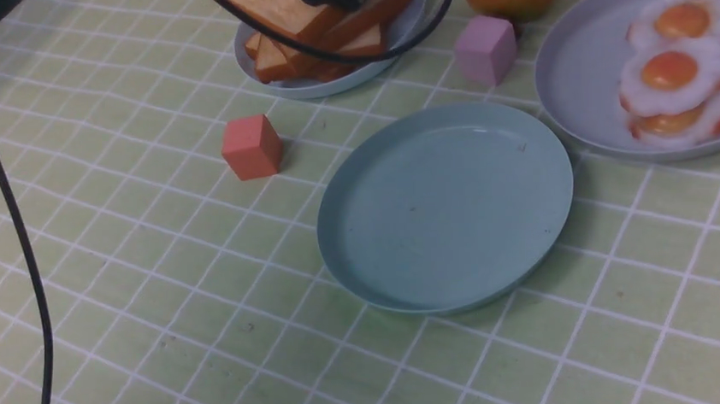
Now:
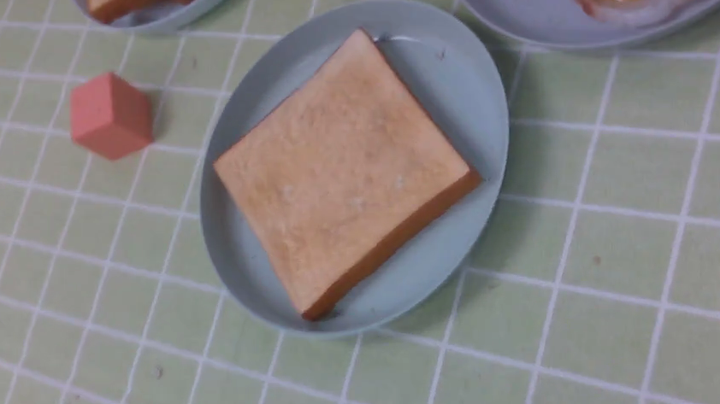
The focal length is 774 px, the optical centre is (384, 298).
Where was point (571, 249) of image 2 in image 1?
[601, 284]
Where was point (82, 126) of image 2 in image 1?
[232, 145]
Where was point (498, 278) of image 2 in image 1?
[542, 296]
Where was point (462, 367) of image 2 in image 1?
[503, 353]
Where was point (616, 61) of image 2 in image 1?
[651, 170]
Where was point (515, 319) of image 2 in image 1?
[551, 324]
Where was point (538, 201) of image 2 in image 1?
[581, 250]
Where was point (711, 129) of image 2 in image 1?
[714, 222]
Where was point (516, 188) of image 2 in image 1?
[566, 240]
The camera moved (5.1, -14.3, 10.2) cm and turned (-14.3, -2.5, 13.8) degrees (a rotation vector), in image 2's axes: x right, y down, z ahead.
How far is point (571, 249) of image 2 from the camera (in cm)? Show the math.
In image 1: (601, 284)
Lens distortion: small
Corrected for the turn = (601, 284) rotated by (14.3, 2.5, -13.8) degrees = (614, 26)
Parallax in y = 26 - 249 = -223 px
Pixels from centre = 26 - 298 = -272 px
Depth = (focal length · move down - pixels from centre · move ahead) / parallax = (774 · (-14.3) - (-272) · 10.2) / (-223) = (-11068.2 - (-2774.4)) / (-223) = -8293.8 / (-223) = 37.2 cm
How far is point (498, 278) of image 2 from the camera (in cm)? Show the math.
In image 1: (542, 296)
Lens distortion: small
Corrected for the turn = (542, 296) rotated by (14.3, 2.5, -13.8) degrees = (555, 55)
Parallax in y = 55 - 278 = -223 px
Pixels from centre = 55 - 298 = -243 px
Depth = (focal length · move down - pixels from centre · move ahead) / parallax = (774 · (-14.3) - (-243) · 10.2) / (-223) = (-11068.2 - (-2478.6)) / (-223) = -8589.6 / (-223) = 38.5 cm
